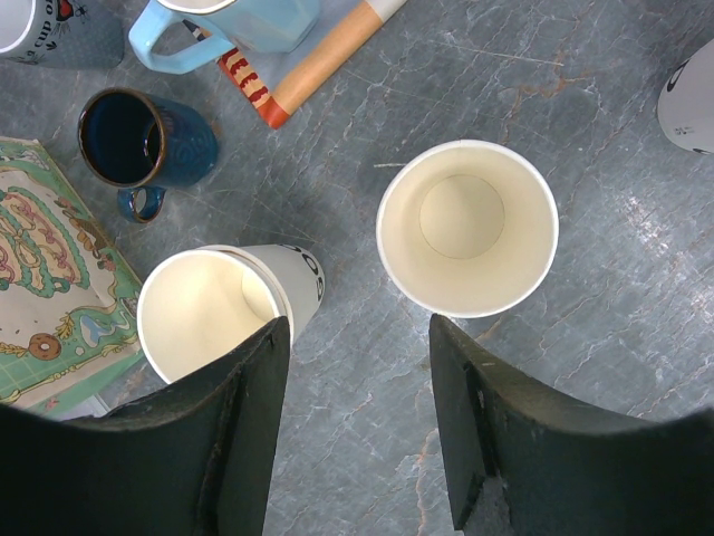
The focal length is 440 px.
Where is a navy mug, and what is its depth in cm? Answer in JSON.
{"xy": [145, 142], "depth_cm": 33.8}
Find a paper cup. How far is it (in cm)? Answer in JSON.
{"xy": [466, 218], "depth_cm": 31.8}
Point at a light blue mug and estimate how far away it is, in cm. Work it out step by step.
Location: (259, 25)
Edge pixels: (129, 36), (304, 36)
Size in the image = 304 - 129 = 175 px
Physical size ~ 10.8 cm
Distance = focal length * physical size / size in the image = 440 * 10.8 / 175 = 27.2 cm
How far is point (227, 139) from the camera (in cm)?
34.9
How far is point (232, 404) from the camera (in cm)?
8.5
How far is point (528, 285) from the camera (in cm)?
21.9
